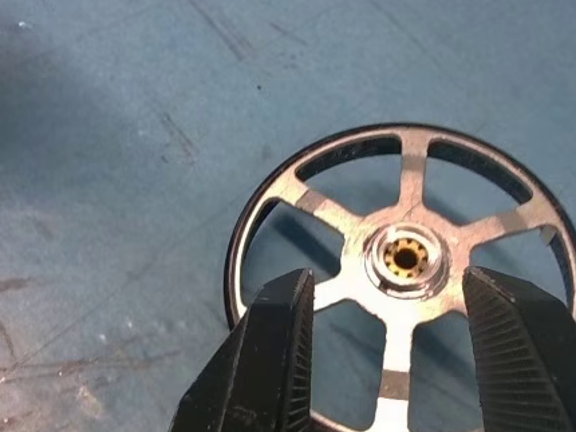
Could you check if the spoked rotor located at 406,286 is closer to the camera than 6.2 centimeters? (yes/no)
No
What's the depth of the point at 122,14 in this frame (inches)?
Approximately 7.2 inches
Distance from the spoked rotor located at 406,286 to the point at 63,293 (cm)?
Approximately 8.3 centimeters
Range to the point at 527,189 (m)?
Approximately 0.127 meters
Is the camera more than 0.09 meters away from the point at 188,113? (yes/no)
Yes
